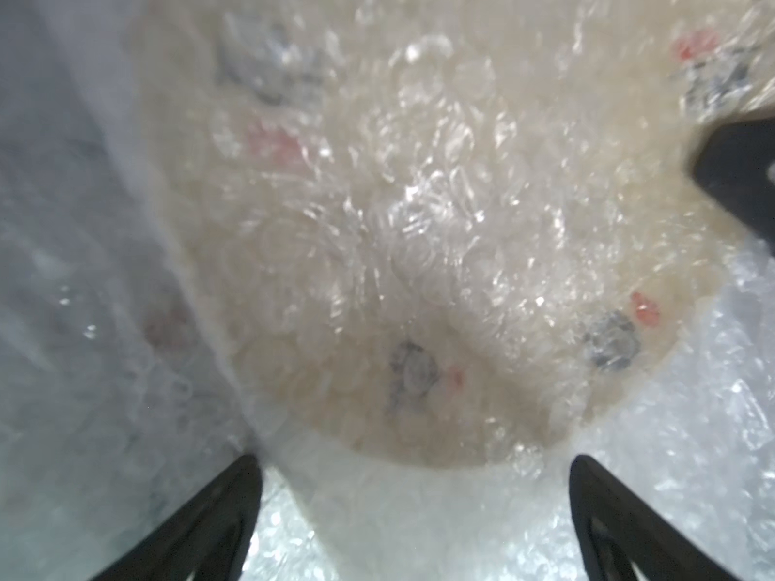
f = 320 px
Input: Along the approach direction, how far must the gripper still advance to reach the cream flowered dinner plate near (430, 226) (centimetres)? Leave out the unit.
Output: 2.7
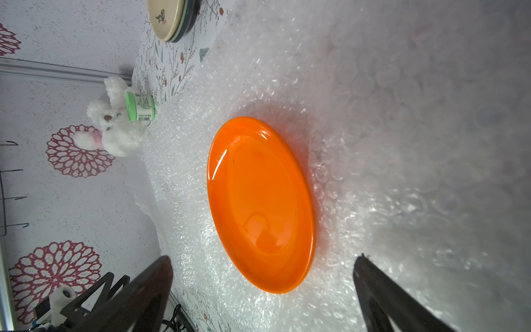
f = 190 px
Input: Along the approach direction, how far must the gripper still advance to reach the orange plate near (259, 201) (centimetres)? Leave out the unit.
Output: 8.8
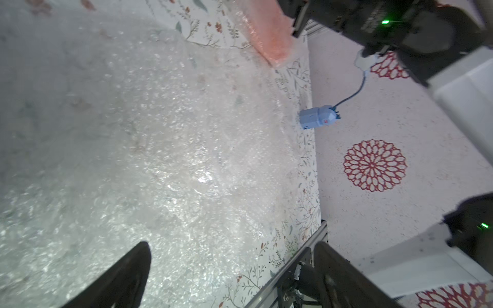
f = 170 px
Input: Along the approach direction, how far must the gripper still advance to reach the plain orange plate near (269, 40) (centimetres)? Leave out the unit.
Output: 38.2
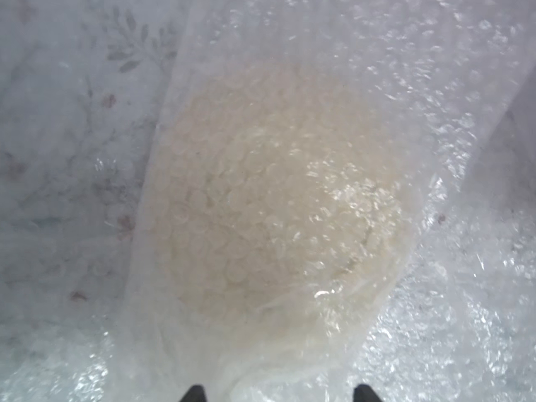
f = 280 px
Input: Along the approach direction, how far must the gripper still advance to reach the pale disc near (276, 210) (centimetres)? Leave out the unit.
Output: 8.9
